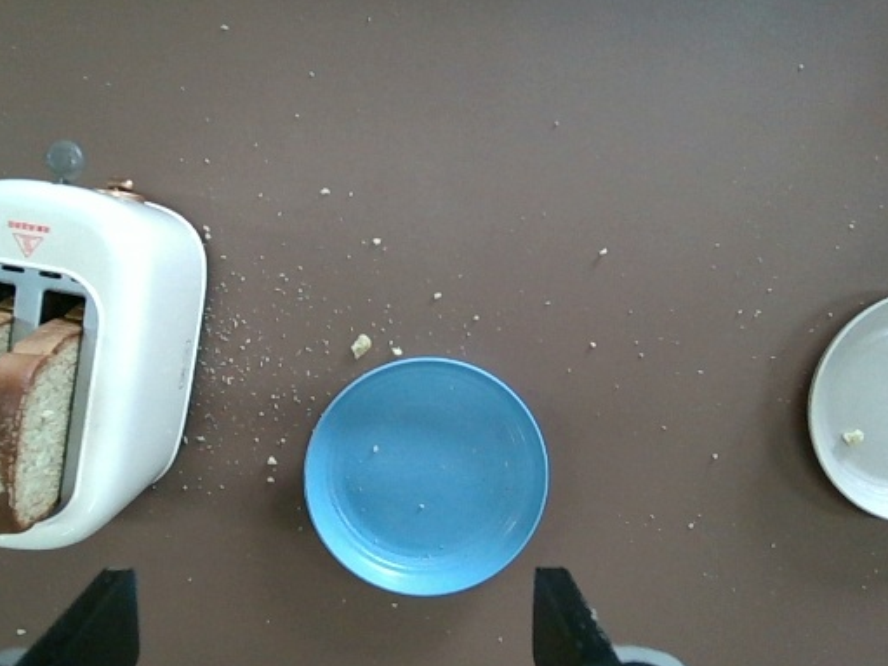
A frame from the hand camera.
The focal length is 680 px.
Which thirds line would the toaster have to cross the centre of the frame to reach: right or left?
right

Hit the toaster from its right side, as seen in the image: would it move toward the picture's middle?
no

